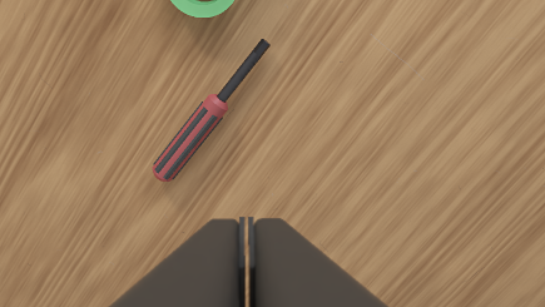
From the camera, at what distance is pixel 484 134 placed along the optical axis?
0.378 meters

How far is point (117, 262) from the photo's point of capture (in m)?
0.404

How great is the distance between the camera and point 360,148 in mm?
377

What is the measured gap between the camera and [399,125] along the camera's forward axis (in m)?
0.372

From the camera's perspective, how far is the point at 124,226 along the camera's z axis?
392mm

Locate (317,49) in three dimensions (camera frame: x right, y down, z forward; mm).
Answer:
(30, -70, 348)

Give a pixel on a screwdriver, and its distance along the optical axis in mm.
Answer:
(203, 122), 345 mm

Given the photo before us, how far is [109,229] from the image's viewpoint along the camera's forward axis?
0.393 metres

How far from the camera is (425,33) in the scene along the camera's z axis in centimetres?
34.8

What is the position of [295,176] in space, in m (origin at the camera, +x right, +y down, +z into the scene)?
(0.017, 0.016, 0.383)

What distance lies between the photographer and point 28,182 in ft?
1.227
